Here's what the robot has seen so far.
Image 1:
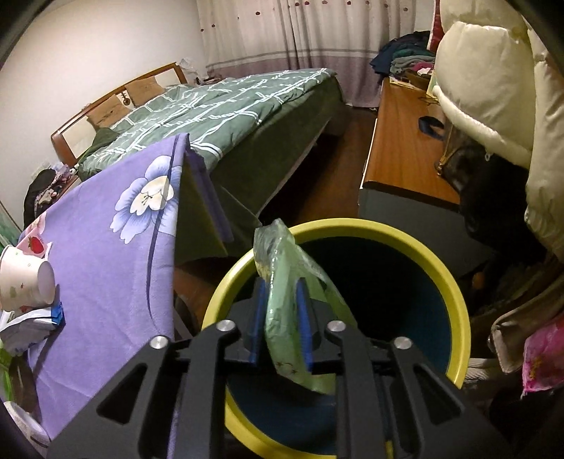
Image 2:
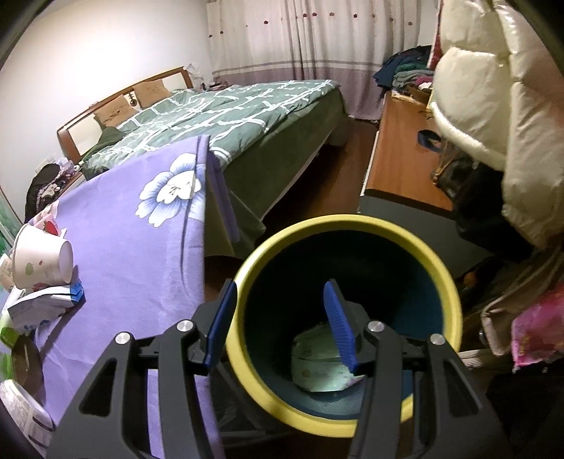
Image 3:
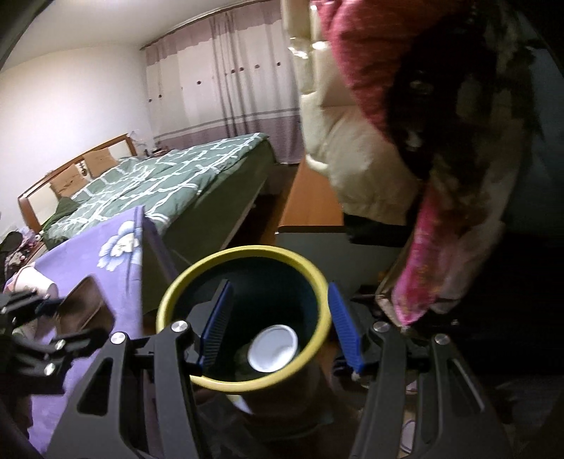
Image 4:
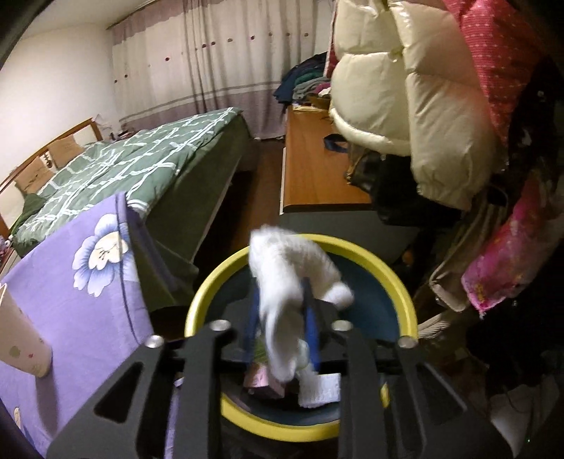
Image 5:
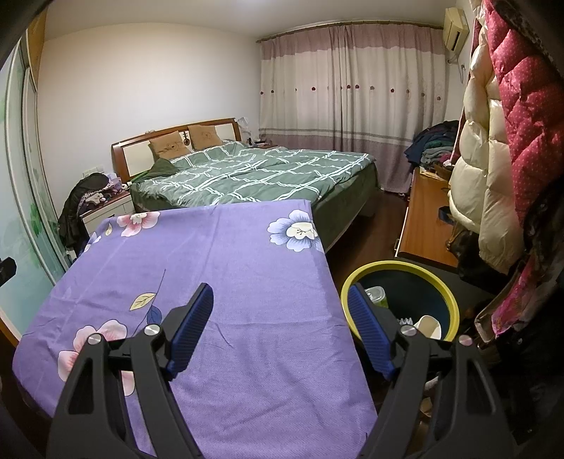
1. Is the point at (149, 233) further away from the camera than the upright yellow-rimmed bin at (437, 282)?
yes
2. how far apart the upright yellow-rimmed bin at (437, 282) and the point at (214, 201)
1.054 m
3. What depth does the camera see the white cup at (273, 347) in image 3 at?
0.339 m
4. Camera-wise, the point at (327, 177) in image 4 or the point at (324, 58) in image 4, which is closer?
the point at (327, 177) in image 4
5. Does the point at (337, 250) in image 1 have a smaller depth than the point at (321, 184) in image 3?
yes
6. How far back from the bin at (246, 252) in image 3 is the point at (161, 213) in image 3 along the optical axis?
0.434 m
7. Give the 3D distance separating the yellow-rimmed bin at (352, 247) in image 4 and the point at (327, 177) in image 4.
0.436 m
